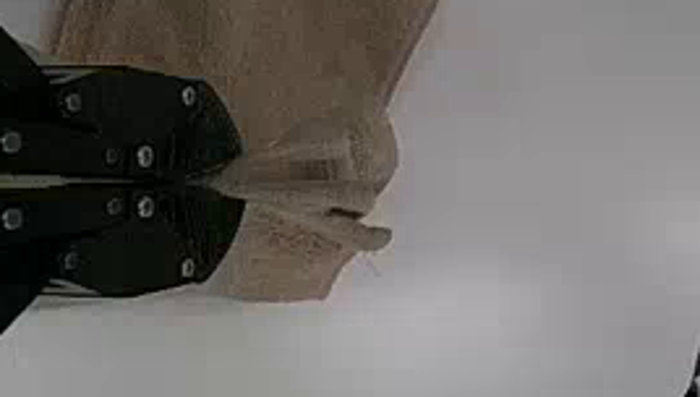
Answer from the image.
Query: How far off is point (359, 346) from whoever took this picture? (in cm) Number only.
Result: 42.2
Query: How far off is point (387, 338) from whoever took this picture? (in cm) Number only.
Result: 43.0
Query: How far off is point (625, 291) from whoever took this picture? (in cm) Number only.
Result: 52.1
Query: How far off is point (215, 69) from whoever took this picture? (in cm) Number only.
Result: 30.4
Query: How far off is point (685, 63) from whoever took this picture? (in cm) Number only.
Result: 45.1
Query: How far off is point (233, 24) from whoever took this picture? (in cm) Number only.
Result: 30.1
